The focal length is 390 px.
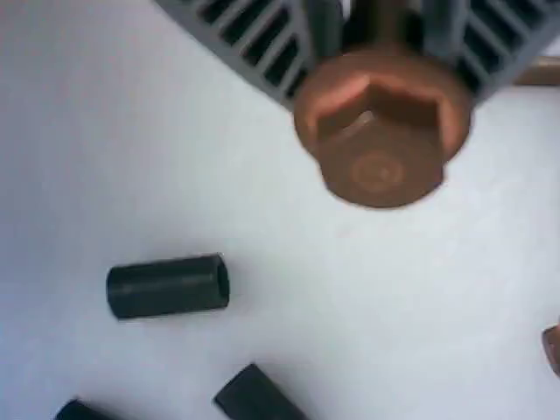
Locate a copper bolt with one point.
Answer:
(378, 131)

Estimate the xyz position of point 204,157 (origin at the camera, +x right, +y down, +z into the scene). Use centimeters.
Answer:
(-5.3, -3.7, 27.6)

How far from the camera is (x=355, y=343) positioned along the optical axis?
0.265 metres

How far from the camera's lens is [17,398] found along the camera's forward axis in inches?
10.28

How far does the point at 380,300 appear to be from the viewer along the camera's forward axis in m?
0.268

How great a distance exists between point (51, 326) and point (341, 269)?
0.198 metres

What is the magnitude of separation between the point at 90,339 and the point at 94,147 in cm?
13.0

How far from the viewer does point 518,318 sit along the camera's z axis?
267 mm

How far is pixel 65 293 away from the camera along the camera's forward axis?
267mm

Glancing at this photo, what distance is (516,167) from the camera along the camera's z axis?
10.79 inches

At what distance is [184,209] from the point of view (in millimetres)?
273

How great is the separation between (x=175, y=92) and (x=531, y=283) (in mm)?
278

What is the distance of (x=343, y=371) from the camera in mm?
264

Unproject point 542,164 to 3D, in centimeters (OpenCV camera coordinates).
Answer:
(18.2, -3.1, 27.4)

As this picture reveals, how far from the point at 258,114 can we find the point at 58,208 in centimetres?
15.2
